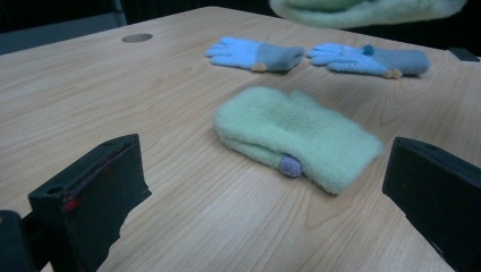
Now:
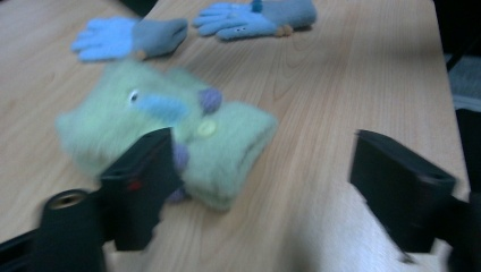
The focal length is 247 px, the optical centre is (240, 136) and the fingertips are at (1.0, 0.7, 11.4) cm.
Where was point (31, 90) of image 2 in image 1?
[173, 75]
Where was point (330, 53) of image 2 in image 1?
[440, 100]
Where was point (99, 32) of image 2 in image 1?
[229, 46]
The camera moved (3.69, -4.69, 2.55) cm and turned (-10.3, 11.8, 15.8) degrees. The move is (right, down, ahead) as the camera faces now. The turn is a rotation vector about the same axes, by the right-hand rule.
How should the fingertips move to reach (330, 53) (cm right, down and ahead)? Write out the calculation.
Same point in image 1: (440, 100)
Lens distortion: small
With the camera's turn undone = (440, 100) rotated by (10.3, -11.8, -15.8) degrees = (355, 17)
Disparity in y = 17 - 53 = -36 px
Pixels from centre = 17 - 136 = -119 px
Depth = (focal length * move down - pixels from centre * move ahead) / disparity = (247 * (-4.69) - (-119) * 2.55) / (-36) = (-1158.43 - (-303.45)) / (-36) = -854.98 / (-36) = 23.7 cm
Right of the camera = (x - centre x) * depth / focal length = (330 - 240) * 23.7 / 247 = 8.6 cm
Down from the camera = (y - centre y) * depth / focal length = (53 - 136) * 23.7 / 247 = -8.0 cm
Offset = (right, down, depth) - fingertips = (8.6, -8.0, 23.7) - (1.0, 0.7, 11.4) = (7.6, -8.7, 12.3) cm
Between the fingers? no
